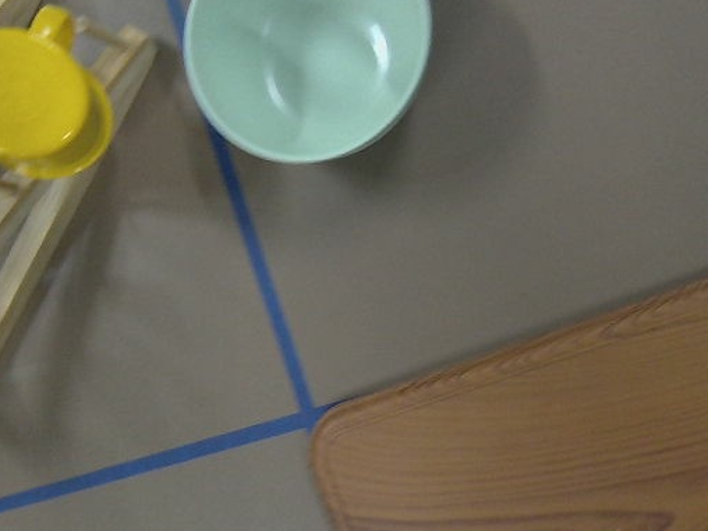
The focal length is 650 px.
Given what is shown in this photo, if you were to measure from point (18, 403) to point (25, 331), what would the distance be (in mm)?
49

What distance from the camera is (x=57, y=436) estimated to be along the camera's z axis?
1.422ft

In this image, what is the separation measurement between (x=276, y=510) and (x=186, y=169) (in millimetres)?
217

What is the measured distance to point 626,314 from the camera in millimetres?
336

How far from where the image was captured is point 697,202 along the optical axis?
332 mm

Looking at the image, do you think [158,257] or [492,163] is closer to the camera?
[492,163]

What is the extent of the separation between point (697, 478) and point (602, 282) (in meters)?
0.109

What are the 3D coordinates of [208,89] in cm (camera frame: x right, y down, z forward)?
(-8.0, -9.7, 36.2)

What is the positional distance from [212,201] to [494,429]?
0.712ft

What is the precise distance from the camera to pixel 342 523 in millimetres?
365

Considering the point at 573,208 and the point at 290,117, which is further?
the point at 290,117

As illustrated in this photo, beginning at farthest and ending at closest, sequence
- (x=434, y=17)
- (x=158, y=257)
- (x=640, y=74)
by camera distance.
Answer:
(x=158, y=257) > (x=434, y=17) > (x=640, y=74)

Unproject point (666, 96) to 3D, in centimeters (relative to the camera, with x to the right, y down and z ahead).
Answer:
(16.5, -8.9, 33.7)

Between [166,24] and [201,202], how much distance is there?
0.384 feet

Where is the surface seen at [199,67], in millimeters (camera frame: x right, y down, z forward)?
(-85, -109, 362)

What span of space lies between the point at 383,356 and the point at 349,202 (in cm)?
9.2

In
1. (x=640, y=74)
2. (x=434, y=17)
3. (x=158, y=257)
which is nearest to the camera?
(x=640, y=74)

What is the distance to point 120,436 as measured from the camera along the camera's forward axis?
420 millimetres

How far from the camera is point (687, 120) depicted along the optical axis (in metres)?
0.334

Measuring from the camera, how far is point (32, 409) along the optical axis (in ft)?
1.440

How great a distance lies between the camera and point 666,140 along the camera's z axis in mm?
337

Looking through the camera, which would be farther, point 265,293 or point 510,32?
point 265,293

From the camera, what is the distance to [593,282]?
1.130 ft
